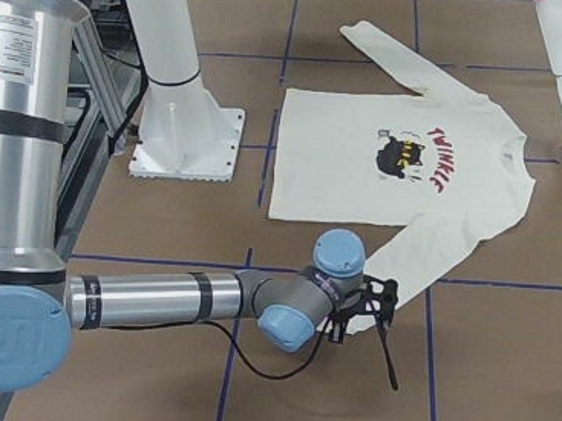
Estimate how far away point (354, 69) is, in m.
1.697
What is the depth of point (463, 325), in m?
1.179
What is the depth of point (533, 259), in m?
1.275
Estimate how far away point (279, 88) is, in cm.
163.5
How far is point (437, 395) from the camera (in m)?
1.084
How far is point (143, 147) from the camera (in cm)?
146.2
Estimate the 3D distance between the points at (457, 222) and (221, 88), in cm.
80.3
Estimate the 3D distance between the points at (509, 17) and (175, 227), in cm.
133.4
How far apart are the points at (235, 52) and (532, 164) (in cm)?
94.4
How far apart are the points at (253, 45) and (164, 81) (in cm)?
60.5
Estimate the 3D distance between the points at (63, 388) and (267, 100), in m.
0.948
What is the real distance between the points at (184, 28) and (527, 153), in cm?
89.9
